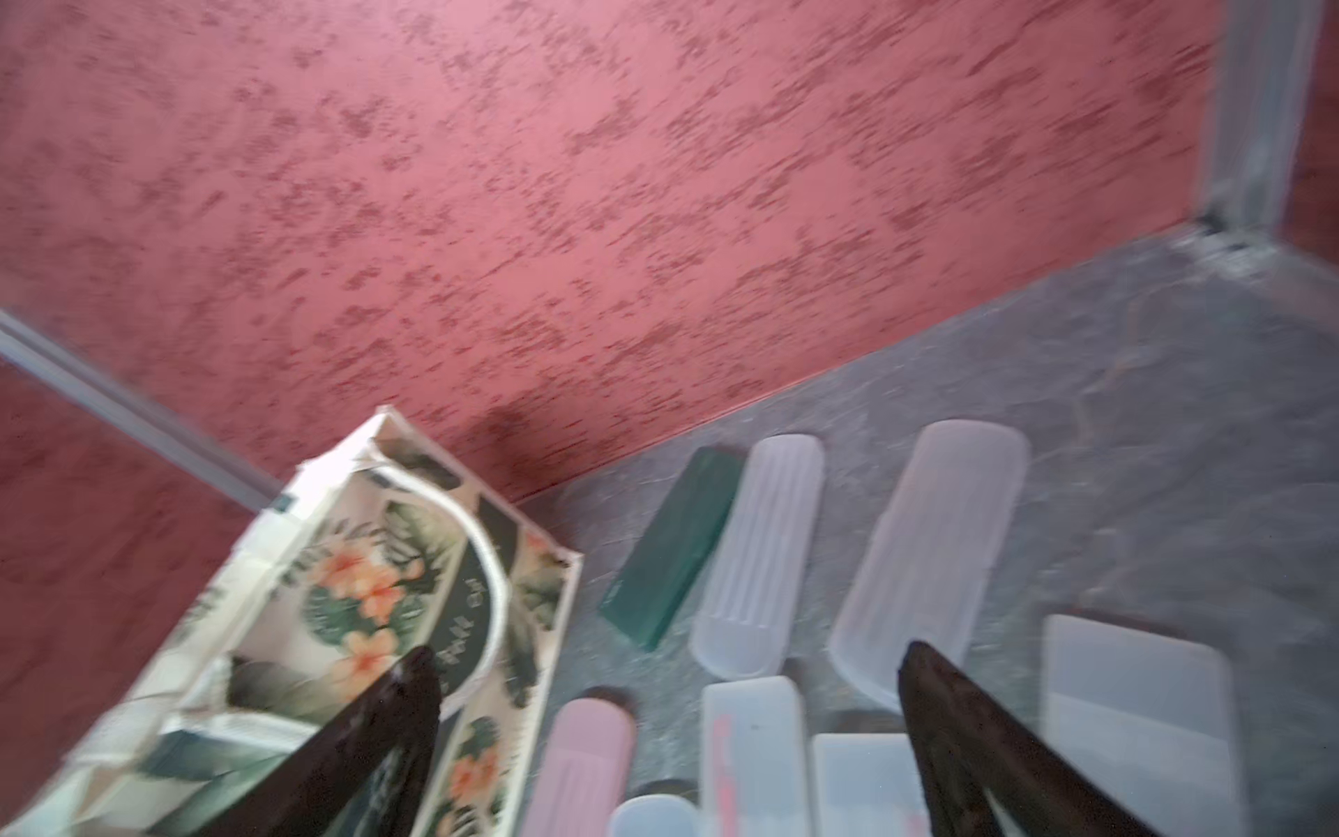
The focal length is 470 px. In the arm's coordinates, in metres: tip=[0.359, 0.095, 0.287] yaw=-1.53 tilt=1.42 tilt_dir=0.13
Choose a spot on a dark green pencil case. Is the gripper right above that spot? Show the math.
Dark green pencil case: pixel (669, 558)
Spot straight below the gripper: below the picture
Offset right in the picture ≈ -0.142 m
Offset up in the picture ≈ 0.239 m
Picture right, in the arm's axes = (cos(yaw), sin(yaw)) = (cos(-1.53), sin(-1.53)) = (0.041, -0.999)
Picture up, in the arm's axes = (-sin(yaw), cos(yaw)) = (0.999, 0.041)
Move = offset right × picture right + offset up × picture up = -0.142 × (0.041, -0.999) + 0.239 × (0.999, 0.041) = (0.233, 0.152) m
Target = tip + move = (0.359, 0.095) + (0.233, 0.152) = (0.592, 0.247) m
Distance to move = √(0.233² + 0.152²) = 0.278 m
Lined up (within 0.02 m)? 0.278 ≥ 0.02, so no
